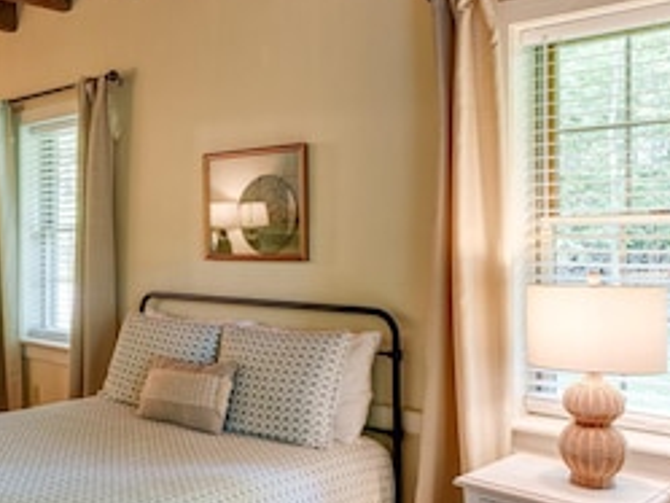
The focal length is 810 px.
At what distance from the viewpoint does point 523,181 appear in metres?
2.88

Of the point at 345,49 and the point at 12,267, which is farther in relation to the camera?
the point at 12,267

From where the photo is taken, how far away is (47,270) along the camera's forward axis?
461 centimetres

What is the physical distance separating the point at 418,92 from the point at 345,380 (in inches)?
42.7

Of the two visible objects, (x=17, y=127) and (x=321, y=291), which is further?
(x=17, y=127)

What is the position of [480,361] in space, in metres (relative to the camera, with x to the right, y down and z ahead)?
(0.46, 0.37, 2.84)

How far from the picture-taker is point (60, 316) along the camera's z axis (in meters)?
4.60

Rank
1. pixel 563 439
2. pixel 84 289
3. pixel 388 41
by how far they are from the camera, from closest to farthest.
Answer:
1. pixel 563 439
2. pixel 388 41
3. pixel 84 289

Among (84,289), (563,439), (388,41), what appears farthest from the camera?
(84,289)

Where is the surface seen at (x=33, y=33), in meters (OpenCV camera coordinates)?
(-1.79, -1.29, 4.52)

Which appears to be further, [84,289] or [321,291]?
[84,289]

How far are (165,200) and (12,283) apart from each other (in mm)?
1317

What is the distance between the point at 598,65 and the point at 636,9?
7.8 inches

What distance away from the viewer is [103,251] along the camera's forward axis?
4046 mm

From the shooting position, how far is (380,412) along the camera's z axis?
3.17 meters

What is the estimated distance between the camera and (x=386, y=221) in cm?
316

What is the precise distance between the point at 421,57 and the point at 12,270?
9.15 ft

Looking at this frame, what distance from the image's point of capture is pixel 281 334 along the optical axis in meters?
3.09

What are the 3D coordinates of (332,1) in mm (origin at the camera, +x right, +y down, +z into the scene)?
(-29, -1009, 3276)

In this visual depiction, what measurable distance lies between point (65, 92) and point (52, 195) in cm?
65

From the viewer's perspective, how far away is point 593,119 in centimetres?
279

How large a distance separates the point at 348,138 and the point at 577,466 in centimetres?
146

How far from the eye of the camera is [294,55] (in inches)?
134
